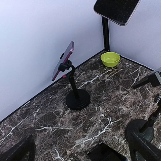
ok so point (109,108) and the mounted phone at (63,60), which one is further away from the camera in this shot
point (109,108)
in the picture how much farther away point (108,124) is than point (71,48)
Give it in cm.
8.1
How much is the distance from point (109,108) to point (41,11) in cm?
52.5
